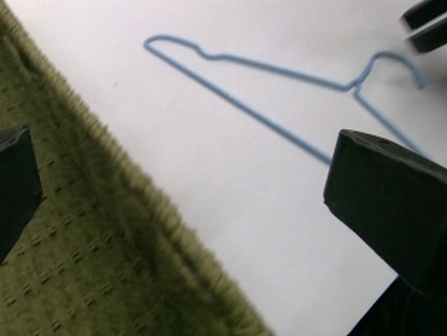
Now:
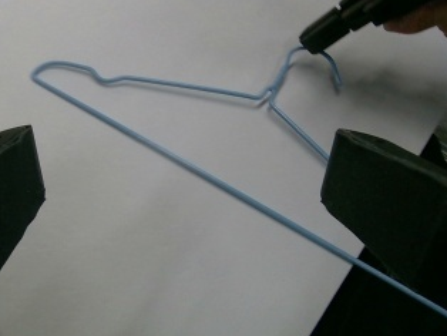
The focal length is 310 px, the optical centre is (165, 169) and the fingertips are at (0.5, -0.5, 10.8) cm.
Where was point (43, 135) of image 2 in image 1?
[157, 92]
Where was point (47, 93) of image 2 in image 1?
[158, 58]
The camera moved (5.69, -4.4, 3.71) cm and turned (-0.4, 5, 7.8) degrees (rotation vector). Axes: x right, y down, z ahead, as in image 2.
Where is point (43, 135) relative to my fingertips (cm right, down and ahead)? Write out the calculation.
Same point in image 1: (157, 92)
Lens distortion: small
With the camera's turn undone = (157, 92) rotated by (0.4, -5, -7.8) degrees = (119, 93)
Shift in x = 119 − 43 = 76 px
Pixels from centre = 119 − 165 = -46 px
Depth = (focal length × move right − pixels from centre × move ahead) ÷ shift = (310 × 5.69 − (-46) × 3.71) ÷ 76 = (1763.9 − (-170.66)) ÷ 76 = 1934.56 ÷ 76 = 25.5 cm
Right of the camera = (x − centre x) × depth ÷ focal length = (43 − 165) × 25.5 ÷ 310 = -10.0 cm
Down from the camera = (y − centre y) × depth ÷ focal length = (135 − 169) × 25.5 ÷ 310 = -2.8 cm
Offset = (right, down, depth) − fingertips = (-10.0, -2.8, 25.5) − (0.5, -0.5, 10.8) = (-10.5, -2.3, 14.7) cm
Would closing now pinch that exact spot? no
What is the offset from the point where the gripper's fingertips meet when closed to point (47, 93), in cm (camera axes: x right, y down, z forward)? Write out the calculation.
Same point in image 1: (158, 58)
Lens distortion: small
With the camera's turn undone = (158, 58) rotated by (0.4, -5, -7.8) degrees = (115, 59)
Shift in x = 115 − 47 = 68 px
Pixels from centre = 115 − 165 = -50 px
Depth = (focal length × move right − pixels from centre × move ahead) ÷ shift = (310 × 5.69 − (-50) × 3.71) ÷ 68 = (1763.9 − (-185.5)) ÷ 68 = 1949.4 ÷ 68 = 28.7 cm
Right of the camera = (x − centre x) × depth ÷ focal length = (47 − 165) × 28.7 ÷ 310 = -10.9 cm
Down from the camera = (y − centre y) × depth ÷ focal length = (93 − 169) × 28.7 ÷ 310 = -7.0 cm
Offset = (right, down, depth) − fingertips = (-10.9, -7.0, 28.7) − (0.5, -0.5, 10.8) = (-11.4, -6.5, 17.9) cm
Would closing now pinch that exact spot? no
